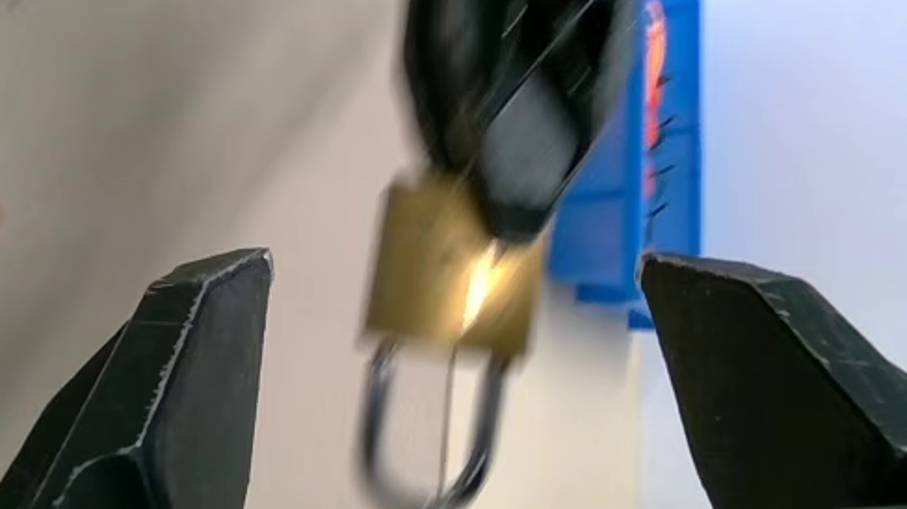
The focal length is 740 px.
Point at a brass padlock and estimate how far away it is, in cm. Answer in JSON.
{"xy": [452, 287], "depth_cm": 10.1}
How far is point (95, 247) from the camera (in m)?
0.171
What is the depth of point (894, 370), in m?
0.065
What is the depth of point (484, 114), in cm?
8.9
